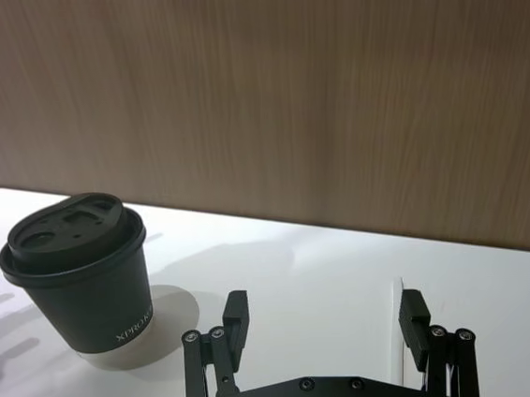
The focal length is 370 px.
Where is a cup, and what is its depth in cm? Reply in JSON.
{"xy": [80, 272], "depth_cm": 22.3}
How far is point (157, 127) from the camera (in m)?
0.425
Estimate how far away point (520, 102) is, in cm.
31.4
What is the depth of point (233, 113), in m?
0.391
